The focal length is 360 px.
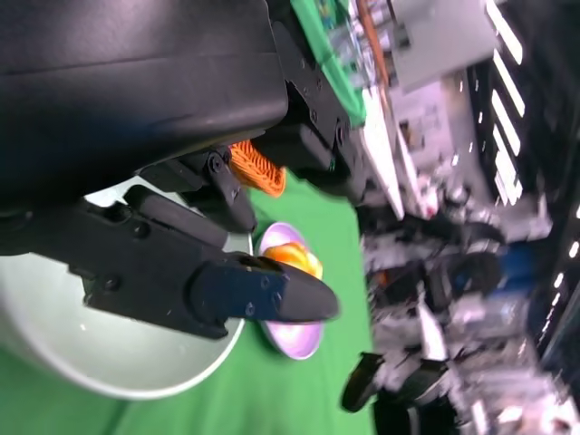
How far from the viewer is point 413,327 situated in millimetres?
3942

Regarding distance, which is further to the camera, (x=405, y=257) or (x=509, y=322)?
(x=509, y=322)

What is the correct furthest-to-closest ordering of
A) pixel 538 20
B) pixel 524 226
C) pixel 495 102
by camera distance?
pixel 495 102, pixel 538 20, pixel 524 226

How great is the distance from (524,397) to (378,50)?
4.369 meters

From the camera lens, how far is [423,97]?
5386mm

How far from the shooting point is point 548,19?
4.243 metres

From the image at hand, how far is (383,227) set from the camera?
90.71 inches

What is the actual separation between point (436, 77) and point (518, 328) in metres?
4.893

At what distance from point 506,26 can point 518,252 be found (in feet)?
10.073

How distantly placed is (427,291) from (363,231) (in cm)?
189.9

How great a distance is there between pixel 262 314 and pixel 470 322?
5067mm

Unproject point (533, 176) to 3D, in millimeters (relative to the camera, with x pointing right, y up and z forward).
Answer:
(3279, 581, 4866)

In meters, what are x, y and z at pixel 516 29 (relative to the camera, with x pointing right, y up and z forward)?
(2.884, 2.475, 4.604)

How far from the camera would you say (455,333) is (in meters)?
4.353

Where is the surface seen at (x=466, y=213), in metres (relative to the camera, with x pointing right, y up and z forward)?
(1.233, 0.035, 2.569)

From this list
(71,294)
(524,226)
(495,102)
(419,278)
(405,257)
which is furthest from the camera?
(495,102)

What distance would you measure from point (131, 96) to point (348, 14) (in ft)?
4.165

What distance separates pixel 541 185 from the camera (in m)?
4.835

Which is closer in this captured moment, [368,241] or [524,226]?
[524,226]

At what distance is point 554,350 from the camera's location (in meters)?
4.712

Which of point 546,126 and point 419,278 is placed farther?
point 546,126

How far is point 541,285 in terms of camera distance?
4886 millimetres

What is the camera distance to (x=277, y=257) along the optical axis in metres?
0.445
